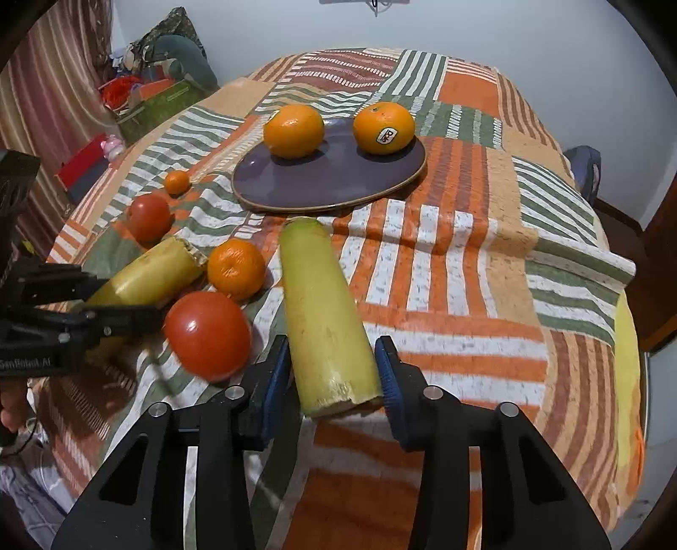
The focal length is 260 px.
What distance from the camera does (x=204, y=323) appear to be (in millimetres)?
109

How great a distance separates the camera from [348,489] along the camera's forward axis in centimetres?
8.9

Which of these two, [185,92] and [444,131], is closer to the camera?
[444,131]

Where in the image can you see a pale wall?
[508,38]

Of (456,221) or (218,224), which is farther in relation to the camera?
(218,224)

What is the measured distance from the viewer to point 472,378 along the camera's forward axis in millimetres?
109

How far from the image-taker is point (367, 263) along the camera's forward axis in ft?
0.545

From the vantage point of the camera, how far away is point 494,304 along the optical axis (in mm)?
136

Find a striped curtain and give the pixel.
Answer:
(47, 109)

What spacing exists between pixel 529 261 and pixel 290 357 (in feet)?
0.593

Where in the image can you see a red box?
(81, 164)

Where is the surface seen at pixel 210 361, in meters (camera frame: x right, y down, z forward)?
(-0.055, 0.038, 0.107)

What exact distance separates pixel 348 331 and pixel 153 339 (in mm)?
132

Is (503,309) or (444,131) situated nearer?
(503,309)

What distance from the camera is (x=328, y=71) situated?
1.294 ft

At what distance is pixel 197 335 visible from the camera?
10.7 cm

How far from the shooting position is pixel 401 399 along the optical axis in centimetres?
7.6

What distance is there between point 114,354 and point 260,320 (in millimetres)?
109

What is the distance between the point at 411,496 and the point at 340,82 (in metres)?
0.570

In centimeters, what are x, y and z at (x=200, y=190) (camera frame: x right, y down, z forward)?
(-13.7, -9.4, 23.9)

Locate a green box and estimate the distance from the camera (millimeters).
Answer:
[155, 105], 944 millimeters
